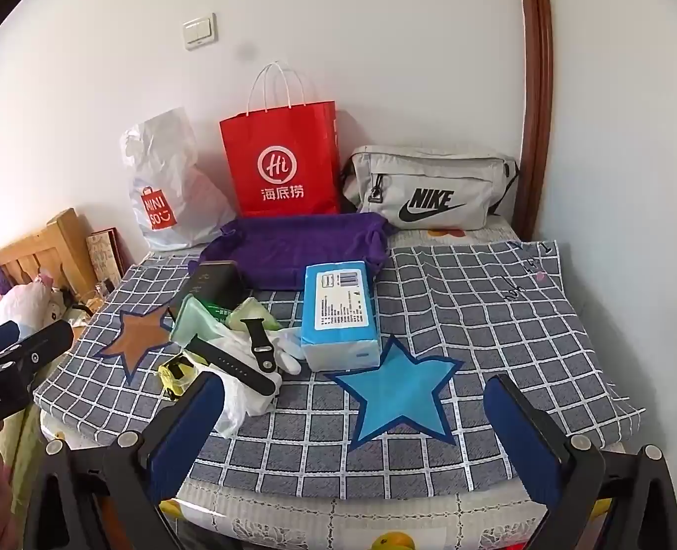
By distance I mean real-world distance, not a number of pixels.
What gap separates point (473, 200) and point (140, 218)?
0.774 metres

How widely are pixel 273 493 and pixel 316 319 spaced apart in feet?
0.692

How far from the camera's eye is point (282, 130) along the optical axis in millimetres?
564

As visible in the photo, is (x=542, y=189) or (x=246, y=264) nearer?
(x=246, y=264)

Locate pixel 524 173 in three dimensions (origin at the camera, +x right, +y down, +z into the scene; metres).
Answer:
(0.483, -0.273, 0.663)

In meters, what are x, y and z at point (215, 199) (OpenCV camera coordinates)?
(-0.283, -0.173, 0.646)

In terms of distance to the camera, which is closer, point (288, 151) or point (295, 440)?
point (295, 440)

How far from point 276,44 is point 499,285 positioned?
2.295 feet

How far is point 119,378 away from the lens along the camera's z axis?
370 millimetres

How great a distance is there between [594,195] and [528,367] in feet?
1.299

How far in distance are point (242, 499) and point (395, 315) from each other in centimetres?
32.1

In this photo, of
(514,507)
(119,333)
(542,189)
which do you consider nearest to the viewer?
(514,507)

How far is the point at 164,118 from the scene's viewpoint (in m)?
0.480

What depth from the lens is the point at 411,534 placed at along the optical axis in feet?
0.660

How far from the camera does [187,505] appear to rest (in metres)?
0.230

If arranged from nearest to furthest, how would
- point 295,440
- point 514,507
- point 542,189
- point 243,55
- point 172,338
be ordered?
point 514,507, point 295,440, point 172,338, point 243,55, point 542,189

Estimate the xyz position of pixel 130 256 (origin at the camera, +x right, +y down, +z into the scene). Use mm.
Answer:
(-745, -74, 912)

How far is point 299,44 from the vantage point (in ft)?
1.812

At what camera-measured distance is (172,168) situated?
0.542 m

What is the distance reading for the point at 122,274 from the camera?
0.897m

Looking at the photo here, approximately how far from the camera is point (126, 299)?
1.762ft

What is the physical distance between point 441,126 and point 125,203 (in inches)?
37.56

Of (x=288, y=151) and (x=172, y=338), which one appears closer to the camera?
(x=172, y=338)
